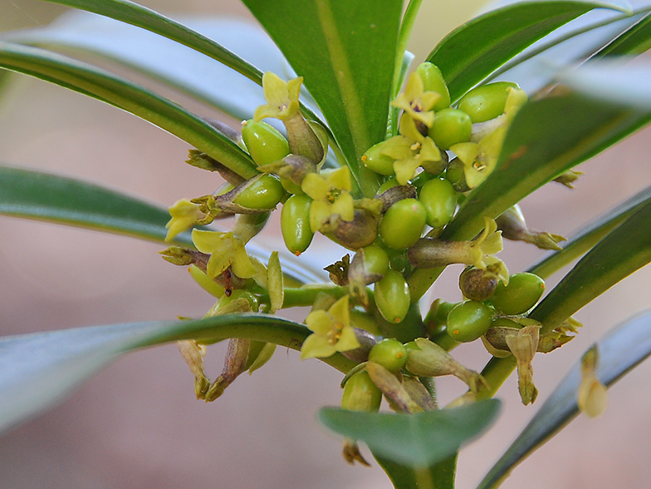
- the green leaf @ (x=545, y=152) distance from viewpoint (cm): 10.8
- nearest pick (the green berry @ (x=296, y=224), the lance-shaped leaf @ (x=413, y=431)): lance-shaped leaf
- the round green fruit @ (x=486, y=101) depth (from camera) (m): 0.123
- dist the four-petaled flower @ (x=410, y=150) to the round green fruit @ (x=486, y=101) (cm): 1.3
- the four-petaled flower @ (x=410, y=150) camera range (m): 0.120
